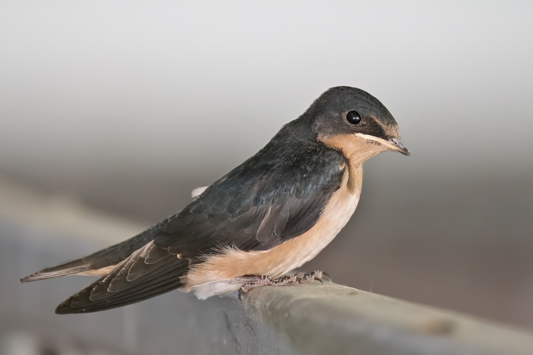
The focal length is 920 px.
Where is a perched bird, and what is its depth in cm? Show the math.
Position in the image: (250, 214)
Endpoints: (58, 312), (396, 126)
Apparent size = √((396 - 58)² + (312 - 126)²) = 386 px
Actual size ≈ 13.0 cm
Distance from the camera = focal length × actual size / apparent size = 920 × 13.0 / 386 = 31.0 cm
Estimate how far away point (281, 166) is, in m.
0.314
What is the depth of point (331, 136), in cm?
32.2
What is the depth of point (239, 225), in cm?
30.7
